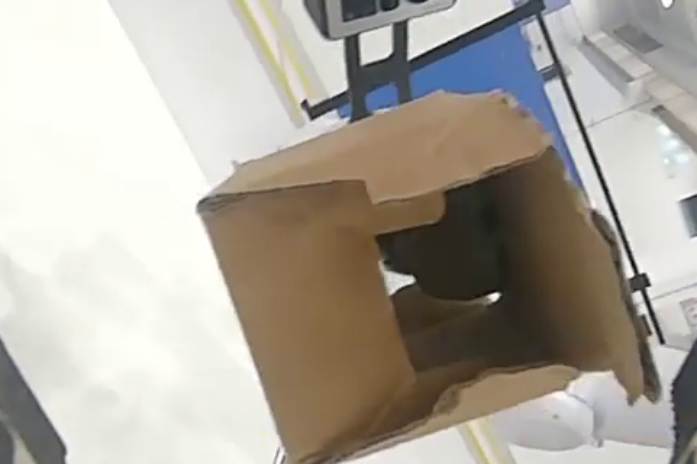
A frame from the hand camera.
The real-world width of the box is close to 4 inches.
From the lens, the box is about 7 inches away.
